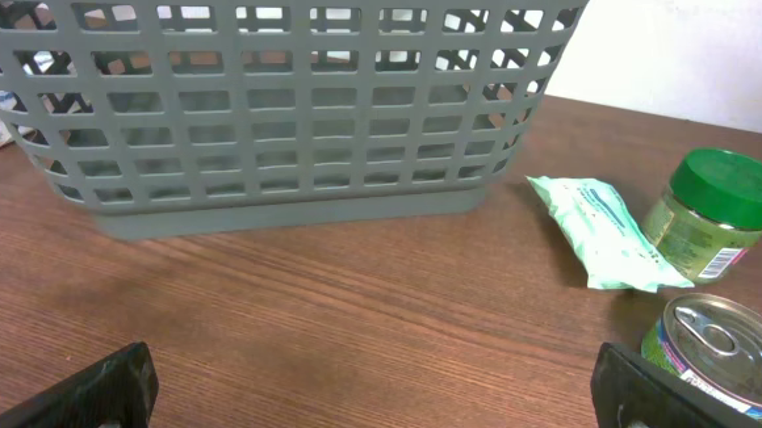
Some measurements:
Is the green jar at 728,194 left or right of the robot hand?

Right.

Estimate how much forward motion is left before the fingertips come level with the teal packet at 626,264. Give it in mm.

186 mm.

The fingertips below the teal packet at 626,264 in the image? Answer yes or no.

Yes.

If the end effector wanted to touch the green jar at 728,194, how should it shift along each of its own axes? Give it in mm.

231 mm right, then 36 mm down, then 186 mm forward.

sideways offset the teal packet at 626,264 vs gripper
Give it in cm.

17.6 cm right.

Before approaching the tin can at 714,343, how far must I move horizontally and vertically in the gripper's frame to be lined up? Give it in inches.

7.8 in right, then 4.1 in down.

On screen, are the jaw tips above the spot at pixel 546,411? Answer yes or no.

Yes.

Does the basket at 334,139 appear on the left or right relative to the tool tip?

Left.

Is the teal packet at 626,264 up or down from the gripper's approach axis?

Down.

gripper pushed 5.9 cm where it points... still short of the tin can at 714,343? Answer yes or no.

Yes.

